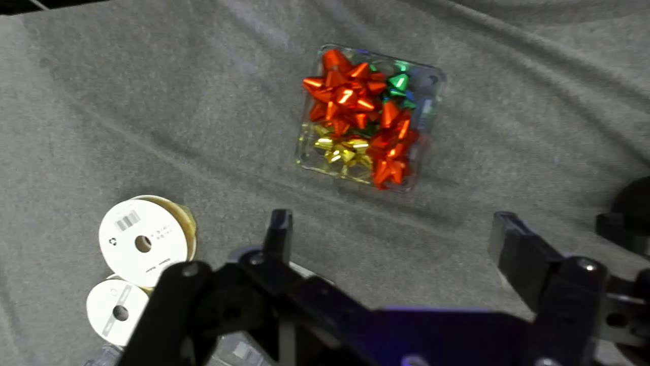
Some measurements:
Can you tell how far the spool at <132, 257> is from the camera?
approx. 0.404 m
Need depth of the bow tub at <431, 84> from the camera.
approx. 0.330 m
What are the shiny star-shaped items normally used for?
decorating gifts
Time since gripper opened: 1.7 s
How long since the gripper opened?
The gripper opened 1.7 seconds ago.
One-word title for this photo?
Giftwrapping
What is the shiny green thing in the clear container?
bow
